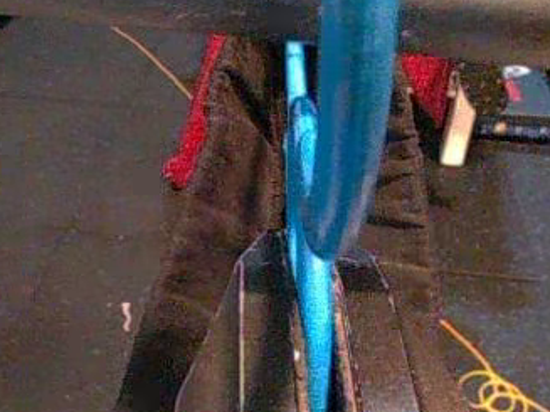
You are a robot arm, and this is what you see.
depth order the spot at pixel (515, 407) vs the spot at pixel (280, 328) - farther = The spot at pixel (515, 407)
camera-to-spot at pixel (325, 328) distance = 79 mm
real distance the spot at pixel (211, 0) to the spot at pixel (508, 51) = 52 mm
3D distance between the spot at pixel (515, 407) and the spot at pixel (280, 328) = 1122 mm
